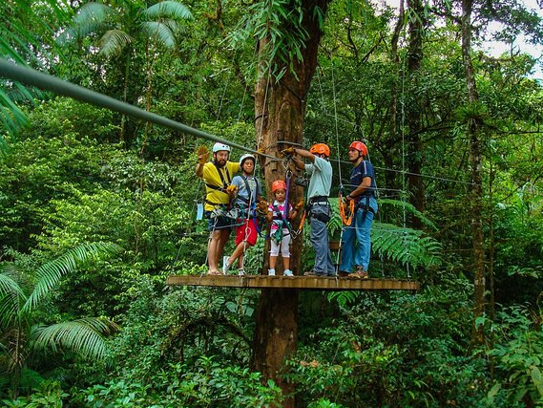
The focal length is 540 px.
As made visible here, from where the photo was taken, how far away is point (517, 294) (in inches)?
399

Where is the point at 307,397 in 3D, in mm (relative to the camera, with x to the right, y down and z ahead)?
(343, 1820, 5100)

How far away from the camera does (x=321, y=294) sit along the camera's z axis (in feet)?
24.2

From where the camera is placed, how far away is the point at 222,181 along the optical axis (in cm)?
475

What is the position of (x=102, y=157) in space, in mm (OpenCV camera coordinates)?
(-3468, -961, 11108)

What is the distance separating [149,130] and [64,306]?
559 centimetres

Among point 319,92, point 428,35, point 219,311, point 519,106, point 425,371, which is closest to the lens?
point 425,371

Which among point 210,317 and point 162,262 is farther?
point 162,262

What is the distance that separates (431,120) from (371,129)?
1.36 m

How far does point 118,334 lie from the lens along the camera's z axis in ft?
20.3

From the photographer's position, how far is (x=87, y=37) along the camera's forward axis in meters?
13.0

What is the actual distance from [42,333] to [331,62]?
6019mm

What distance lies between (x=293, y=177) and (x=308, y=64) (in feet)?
3.88

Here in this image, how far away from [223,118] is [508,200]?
656 cm

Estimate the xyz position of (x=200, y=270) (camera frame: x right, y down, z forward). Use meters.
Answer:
(-0.91, 0.86, 6.99)

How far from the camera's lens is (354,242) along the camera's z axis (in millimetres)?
5109

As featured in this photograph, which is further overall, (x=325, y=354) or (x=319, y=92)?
(x=319, y=92)

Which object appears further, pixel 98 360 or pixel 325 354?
pixel 98 360

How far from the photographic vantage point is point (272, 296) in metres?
5.01

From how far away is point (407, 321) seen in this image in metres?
5.52

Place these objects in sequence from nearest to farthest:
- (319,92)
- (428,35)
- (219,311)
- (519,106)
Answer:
(219,311) < (519,106) < (319,92) < (428,35)

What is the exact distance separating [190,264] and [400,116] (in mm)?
4313

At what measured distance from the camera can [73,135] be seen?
1098 centimetres
